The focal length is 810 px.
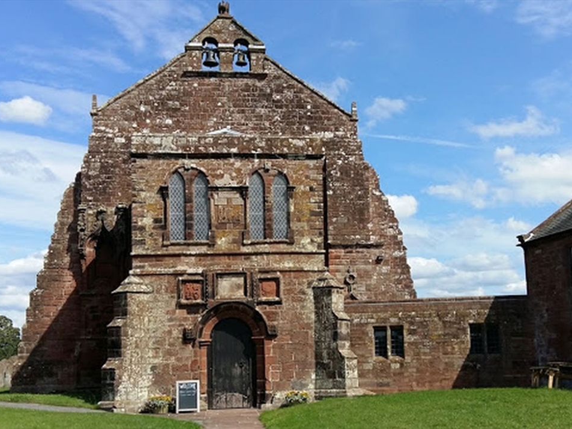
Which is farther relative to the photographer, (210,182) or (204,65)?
(204,65)

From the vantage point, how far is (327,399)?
2586 cm

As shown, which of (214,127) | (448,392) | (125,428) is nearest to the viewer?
(125,428)

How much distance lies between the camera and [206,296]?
2705cm

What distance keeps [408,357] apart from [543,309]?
5312 mm

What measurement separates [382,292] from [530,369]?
294 inches

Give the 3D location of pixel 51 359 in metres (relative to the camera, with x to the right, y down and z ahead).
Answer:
(-10.00, 6.19, 34.80)

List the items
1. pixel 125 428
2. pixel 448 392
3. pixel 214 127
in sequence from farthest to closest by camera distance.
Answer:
pixel 214 127 → pixel 448 392 → pixel 125 428

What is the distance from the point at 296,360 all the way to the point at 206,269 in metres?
4.27

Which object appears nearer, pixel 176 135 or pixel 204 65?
pixel 176 135

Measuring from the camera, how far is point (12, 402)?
28360 millimetres

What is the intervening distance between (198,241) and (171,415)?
5.82 meters

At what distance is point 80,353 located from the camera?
3451 centimetres

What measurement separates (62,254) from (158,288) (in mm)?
9779

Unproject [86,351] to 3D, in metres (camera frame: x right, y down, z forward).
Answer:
(-8.45, 5.81, 34.50)

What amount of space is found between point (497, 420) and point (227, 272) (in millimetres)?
11277

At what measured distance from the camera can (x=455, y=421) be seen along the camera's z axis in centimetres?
1886

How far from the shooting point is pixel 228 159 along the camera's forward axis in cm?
2810

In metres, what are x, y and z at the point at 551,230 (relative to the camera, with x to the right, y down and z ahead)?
(10.08, 0.59, 30.75)

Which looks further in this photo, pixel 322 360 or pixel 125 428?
pixel 322 360

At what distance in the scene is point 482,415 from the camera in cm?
1967

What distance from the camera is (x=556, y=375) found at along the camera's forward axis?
26.0 meters

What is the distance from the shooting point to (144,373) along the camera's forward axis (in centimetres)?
2644
